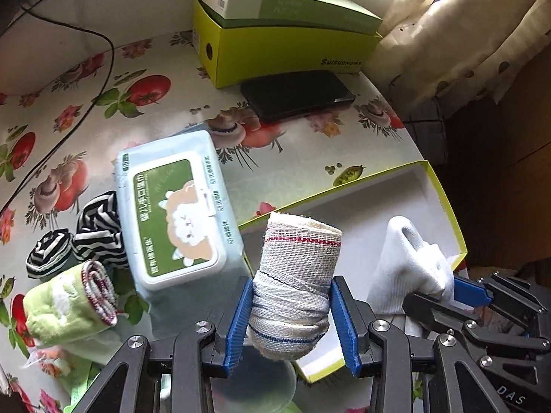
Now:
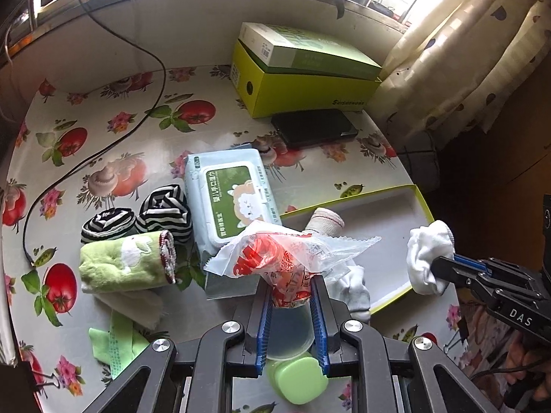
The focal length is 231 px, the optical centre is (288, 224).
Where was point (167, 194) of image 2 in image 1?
[100, 208]
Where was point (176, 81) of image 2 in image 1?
[130, 58]
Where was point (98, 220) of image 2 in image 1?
[38, 250]
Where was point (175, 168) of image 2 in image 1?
hidden
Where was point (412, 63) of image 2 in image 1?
[418, 18]
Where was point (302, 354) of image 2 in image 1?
[281, 411]
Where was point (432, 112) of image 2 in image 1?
[443, 76]
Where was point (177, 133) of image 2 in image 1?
[123, 121]
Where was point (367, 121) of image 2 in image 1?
[366, 85]
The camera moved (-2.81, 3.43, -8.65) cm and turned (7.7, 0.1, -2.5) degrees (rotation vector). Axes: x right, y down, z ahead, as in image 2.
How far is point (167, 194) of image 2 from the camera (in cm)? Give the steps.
In image 1: (100, 208)
Lens distortion: too large to triangulate
Depth ≈ 24.7 cm
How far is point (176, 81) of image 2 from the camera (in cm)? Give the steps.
In image 1: (130, 58)
Lens distortion: too large to triangulate
Depth ≈ 36.5 cm
